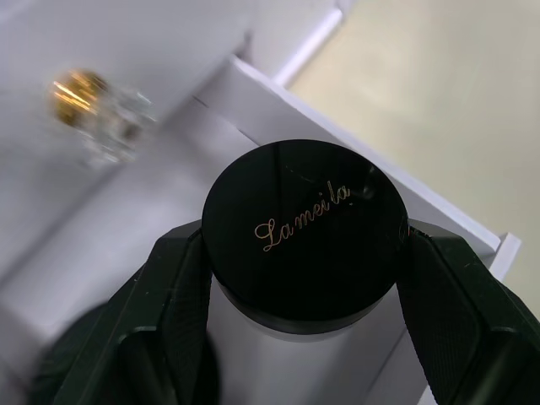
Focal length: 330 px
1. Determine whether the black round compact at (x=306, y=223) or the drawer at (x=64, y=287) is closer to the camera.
black round compact
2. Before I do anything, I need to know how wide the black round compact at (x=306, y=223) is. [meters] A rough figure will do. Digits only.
0.05
